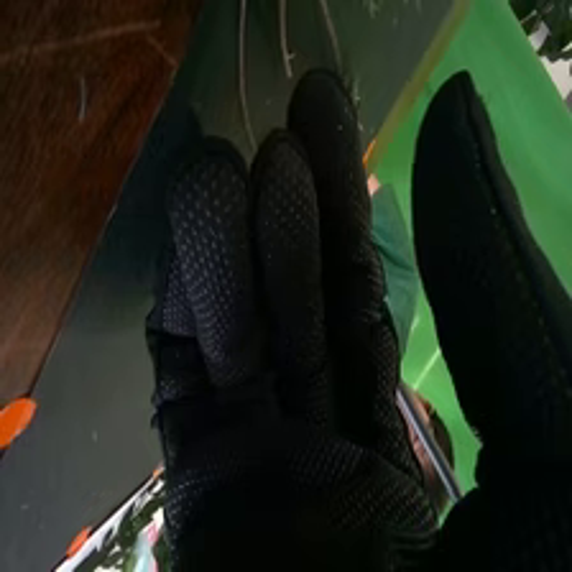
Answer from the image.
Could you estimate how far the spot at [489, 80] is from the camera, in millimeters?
Approximately 1226 millimeters.
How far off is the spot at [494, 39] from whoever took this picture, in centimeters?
Approximately 122.4 centimeters.
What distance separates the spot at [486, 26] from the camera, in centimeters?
Approximately 122.4 centimeters.
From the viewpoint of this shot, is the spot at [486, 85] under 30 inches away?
No.
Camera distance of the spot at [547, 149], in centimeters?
Approximately 119.6 centimeters.
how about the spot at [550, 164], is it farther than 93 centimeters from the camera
Yes.
